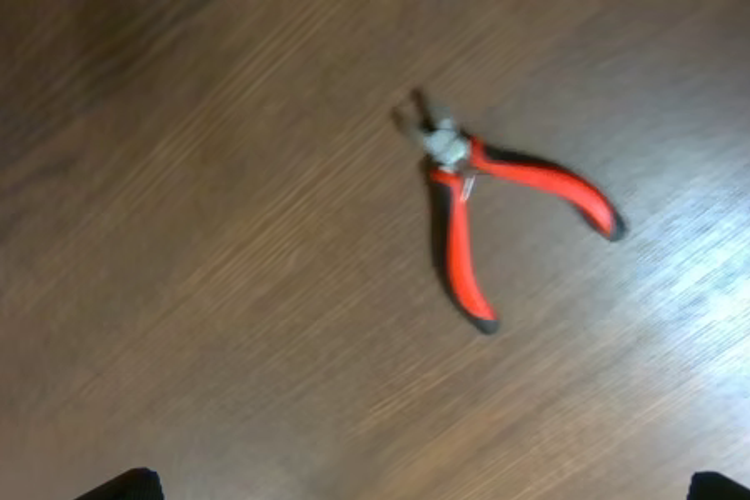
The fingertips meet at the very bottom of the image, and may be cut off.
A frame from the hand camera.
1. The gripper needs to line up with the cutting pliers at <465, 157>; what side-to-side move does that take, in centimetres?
1.9 cm to the right
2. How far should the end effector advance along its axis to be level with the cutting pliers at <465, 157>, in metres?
roughly 0.163 m
